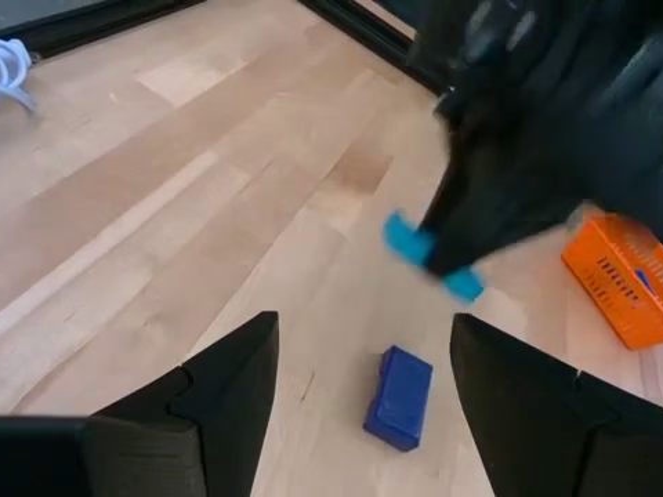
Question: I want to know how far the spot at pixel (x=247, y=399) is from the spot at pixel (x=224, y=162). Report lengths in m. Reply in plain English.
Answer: 0.329 metres

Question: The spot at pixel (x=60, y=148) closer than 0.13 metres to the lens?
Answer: No.

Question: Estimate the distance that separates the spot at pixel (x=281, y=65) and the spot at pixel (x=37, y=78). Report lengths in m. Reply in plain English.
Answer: Straight line: 0.255 metres.

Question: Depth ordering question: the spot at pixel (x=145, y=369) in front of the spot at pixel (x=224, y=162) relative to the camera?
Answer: Yes.

